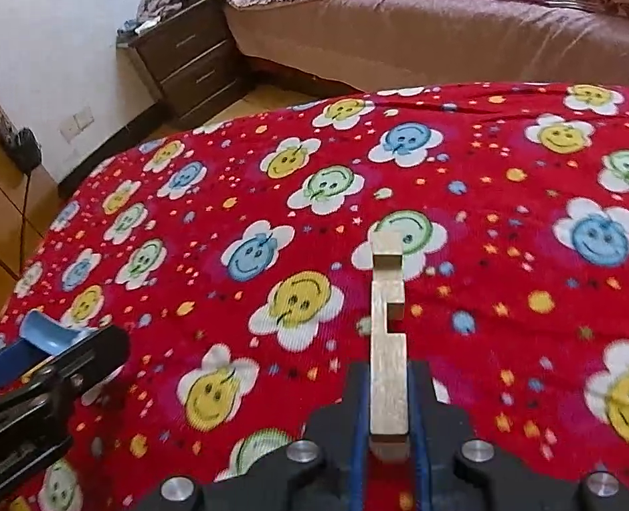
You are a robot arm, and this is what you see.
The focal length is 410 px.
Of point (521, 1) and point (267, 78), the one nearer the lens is point (521, 1).
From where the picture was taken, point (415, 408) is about 8.8 cm away.
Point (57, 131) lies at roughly 162.2 cm from the camera.
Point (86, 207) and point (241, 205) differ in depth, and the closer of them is point (241, 205).
